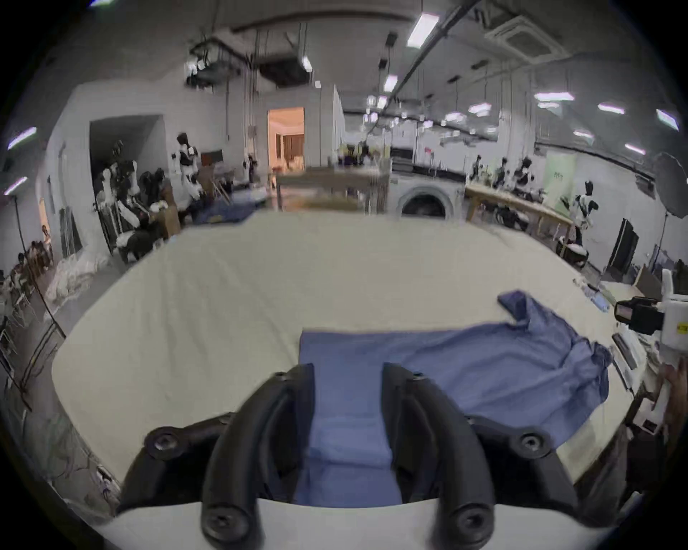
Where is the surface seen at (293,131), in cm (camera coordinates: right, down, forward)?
(-150.9, -429.4, 498.4)

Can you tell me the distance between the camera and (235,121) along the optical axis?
13.159ft

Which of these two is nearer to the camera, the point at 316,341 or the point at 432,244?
the point at 316,341

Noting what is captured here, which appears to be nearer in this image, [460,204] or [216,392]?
[216,392]

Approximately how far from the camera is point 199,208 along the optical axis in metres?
2.647

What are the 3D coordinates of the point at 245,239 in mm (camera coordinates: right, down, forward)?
(-342, -126, 649)

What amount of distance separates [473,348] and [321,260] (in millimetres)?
414

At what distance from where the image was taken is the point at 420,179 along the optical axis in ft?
4.055

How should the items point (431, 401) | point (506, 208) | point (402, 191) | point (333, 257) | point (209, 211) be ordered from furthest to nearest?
point (506, 208)
point (402, 191)
point (209, 211)
point (333, 257)
point (431, 401)

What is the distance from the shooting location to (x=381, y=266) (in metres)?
0.535

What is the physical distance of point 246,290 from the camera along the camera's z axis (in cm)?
41.5

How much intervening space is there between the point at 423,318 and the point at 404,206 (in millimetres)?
1200

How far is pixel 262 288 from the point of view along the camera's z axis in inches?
16.76

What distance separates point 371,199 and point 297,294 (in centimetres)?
143.0

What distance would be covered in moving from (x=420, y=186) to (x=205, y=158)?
4902 millimetres

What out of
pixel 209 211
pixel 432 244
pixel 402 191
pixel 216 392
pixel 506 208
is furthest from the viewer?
pixel 506 208

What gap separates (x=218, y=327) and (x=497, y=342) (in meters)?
0.523

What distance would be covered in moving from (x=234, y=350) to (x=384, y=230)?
2.202ft

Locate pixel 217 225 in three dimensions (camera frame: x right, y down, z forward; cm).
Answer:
(-55.7, -22.2, 77.2)

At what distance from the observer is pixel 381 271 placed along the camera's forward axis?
50.9cm

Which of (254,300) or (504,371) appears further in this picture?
(254,300)

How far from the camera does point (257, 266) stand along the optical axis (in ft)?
1.650

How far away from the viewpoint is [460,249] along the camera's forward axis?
26.33 inches
